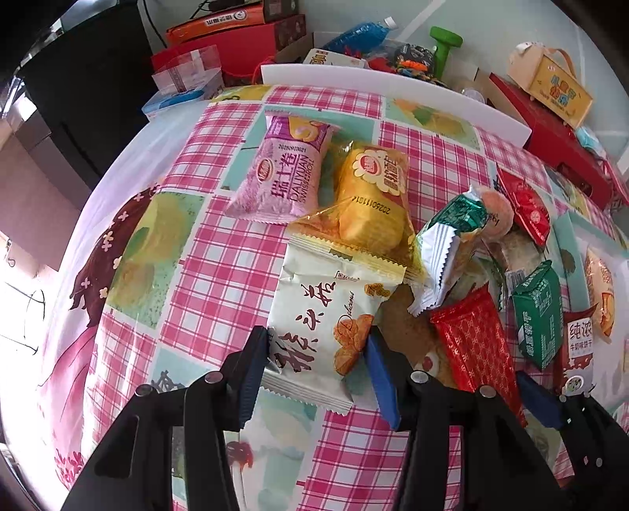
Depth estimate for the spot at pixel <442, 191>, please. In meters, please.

0.181 meters.

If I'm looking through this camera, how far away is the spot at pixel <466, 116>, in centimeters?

22.8 centimeters.

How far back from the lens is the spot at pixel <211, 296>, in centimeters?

15.3 centimeters.

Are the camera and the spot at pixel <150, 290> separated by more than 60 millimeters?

Yep.

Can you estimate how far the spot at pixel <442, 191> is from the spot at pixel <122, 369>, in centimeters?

30.2 centimeters.

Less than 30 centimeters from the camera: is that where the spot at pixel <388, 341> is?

Yep.

